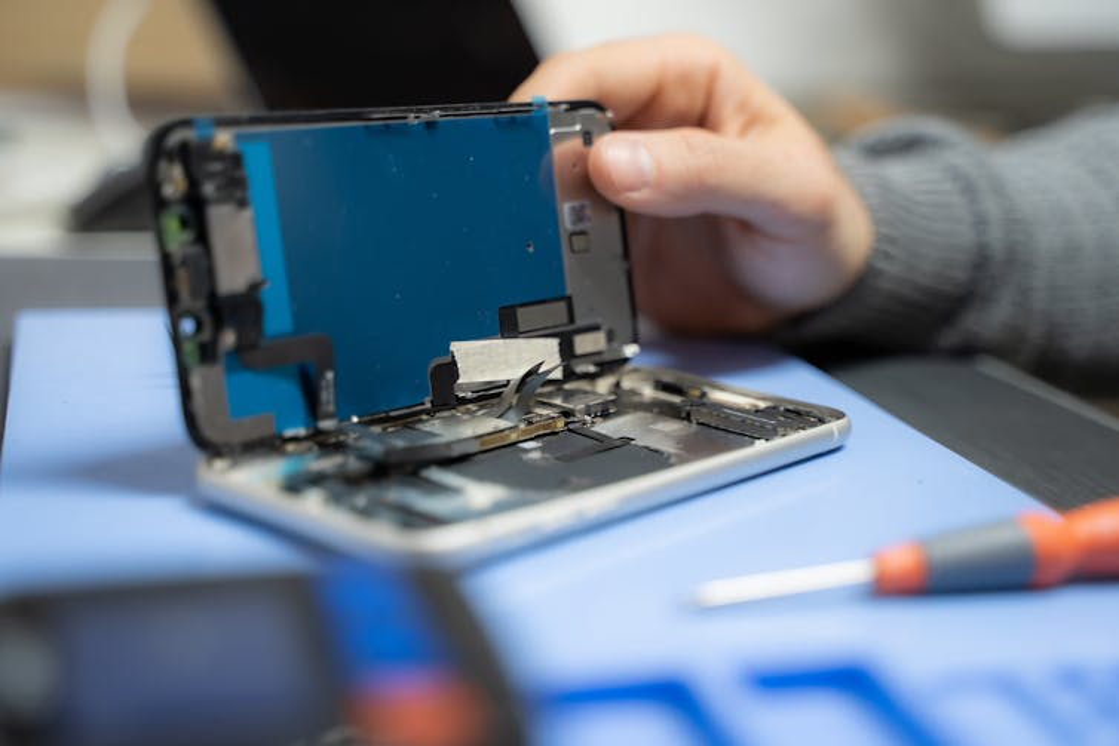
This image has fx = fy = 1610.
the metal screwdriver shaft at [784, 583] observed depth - 14.2 inches.
